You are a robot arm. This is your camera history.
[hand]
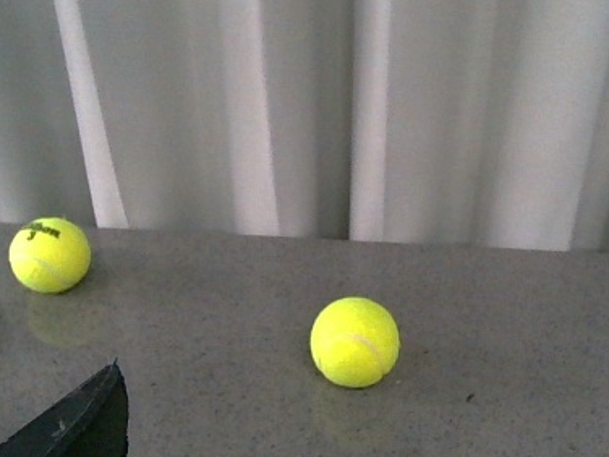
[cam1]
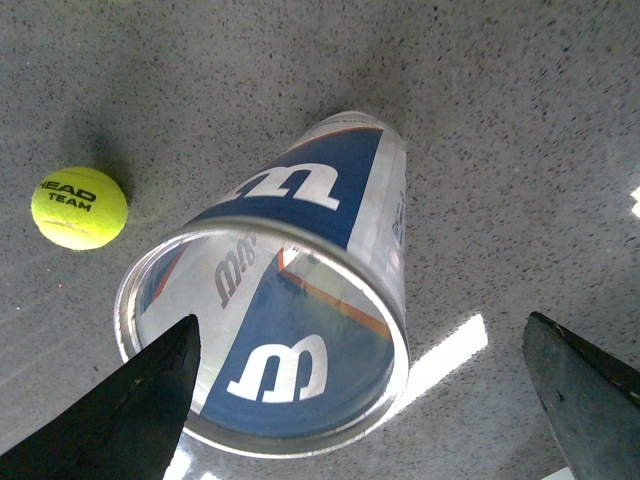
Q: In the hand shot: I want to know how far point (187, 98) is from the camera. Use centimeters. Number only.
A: 66.0
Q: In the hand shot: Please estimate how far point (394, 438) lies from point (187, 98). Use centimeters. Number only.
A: 39.5
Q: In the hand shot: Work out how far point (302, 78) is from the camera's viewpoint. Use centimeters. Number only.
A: 61.5
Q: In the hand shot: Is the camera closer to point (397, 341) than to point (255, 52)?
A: Yes.
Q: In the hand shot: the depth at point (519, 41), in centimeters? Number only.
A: 58.4
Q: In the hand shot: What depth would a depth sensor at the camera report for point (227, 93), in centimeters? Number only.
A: 63.6
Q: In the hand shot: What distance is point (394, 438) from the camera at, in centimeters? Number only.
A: 44.5
